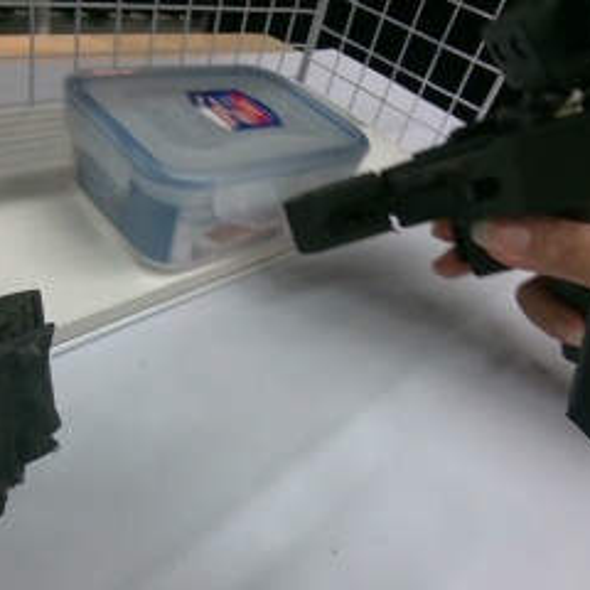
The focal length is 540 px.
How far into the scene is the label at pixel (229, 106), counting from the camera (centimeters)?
Around 24.1 cm.
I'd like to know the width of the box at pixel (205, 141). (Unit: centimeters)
Around 12.6 cm.
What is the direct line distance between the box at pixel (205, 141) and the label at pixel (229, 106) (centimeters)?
Around 3.7 cm.
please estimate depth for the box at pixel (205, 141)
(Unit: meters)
Around 0.214 m.
